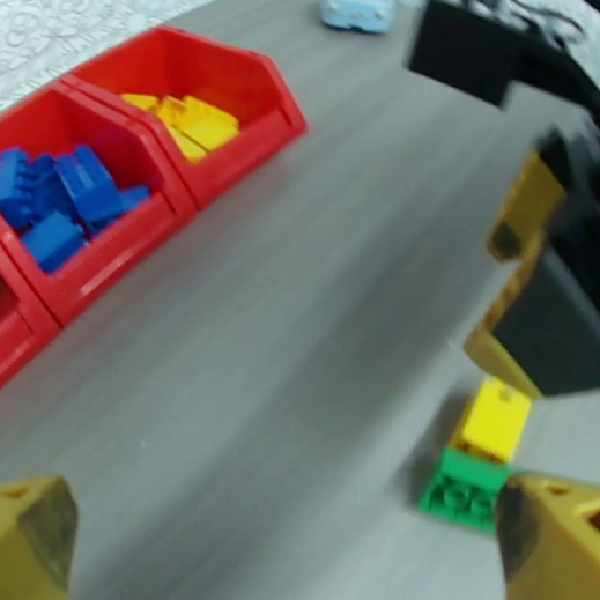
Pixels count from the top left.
If I tell someone standing where the camera is to look right of the yellow brick at pixel [491, 426] to find the blue lego at pixel [56, 237], is that correct advice?
Options: no | yes
no
Would the centre of the photo get closer to the blue lego at pixel [56, 237] if the blue lego at pixel [56, 237] were nudged slightly rightward?
Options: yes | no
yes
Trimming the image upward from its lower edge, which of the blue lego at pixel [56, 237] or the yellow brick at pixel [491, 426] is the first to be trimmed off?
Options: the yellow brick | the blue lego
the yellow brick
